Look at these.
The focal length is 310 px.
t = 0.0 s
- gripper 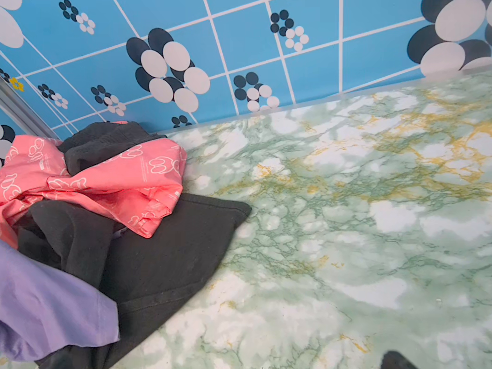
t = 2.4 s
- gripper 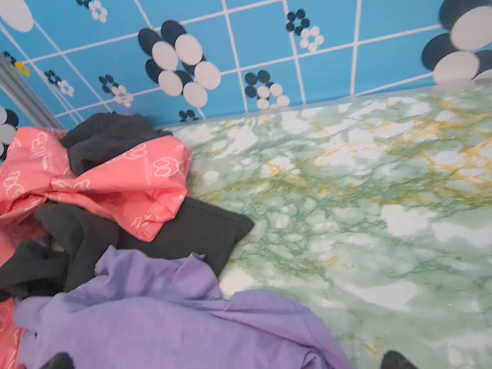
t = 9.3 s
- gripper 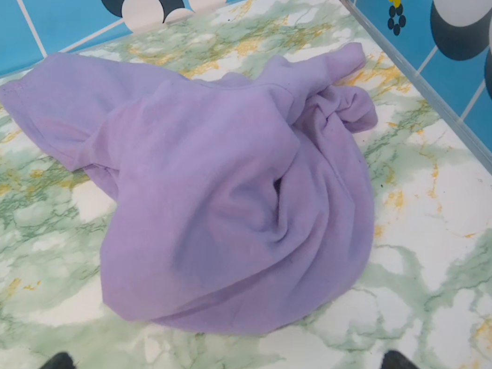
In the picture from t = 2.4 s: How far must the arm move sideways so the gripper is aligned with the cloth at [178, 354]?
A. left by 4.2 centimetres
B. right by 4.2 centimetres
A

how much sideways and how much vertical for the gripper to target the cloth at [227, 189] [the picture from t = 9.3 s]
right by 0.4 centimetres and up by 0.8 centimetres

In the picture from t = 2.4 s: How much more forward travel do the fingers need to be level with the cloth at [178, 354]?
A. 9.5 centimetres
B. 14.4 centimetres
B

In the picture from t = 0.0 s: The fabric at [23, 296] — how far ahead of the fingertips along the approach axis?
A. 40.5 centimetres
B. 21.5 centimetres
B

